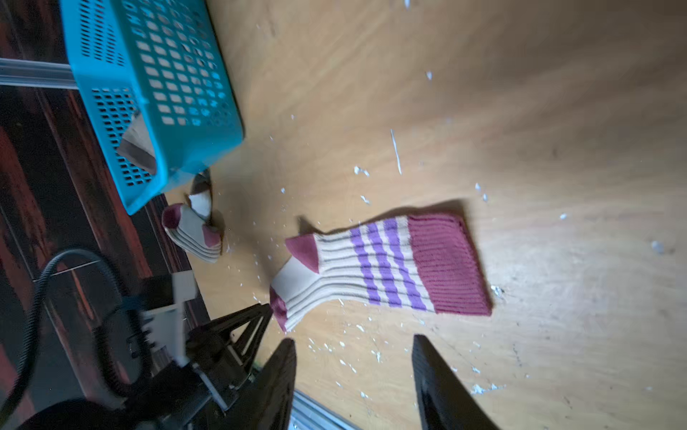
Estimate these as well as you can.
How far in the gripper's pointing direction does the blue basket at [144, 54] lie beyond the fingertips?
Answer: 18.3 centimetres
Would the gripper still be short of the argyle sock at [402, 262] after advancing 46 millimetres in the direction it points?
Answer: Yep
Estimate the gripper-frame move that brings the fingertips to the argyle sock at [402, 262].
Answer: 4.5 centimetres right, 3.7 centimetres down, 10.2 centimetres forward
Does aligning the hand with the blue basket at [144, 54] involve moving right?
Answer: Nope
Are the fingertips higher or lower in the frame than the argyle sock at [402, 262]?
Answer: Lower
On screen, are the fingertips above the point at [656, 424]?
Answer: Yep
